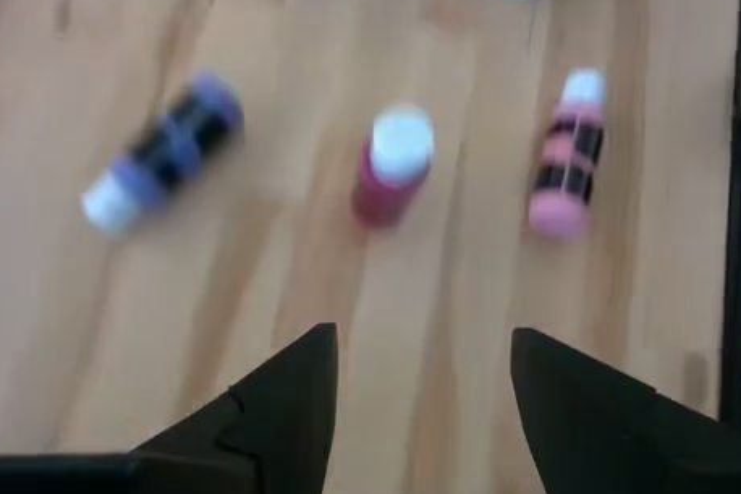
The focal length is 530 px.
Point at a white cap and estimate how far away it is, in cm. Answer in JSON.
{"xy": [403, 135], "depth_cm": 22.7}
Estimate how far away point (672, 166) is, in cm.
35.4
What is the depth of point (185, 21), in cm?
33.0
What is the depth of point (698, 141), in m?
0.361
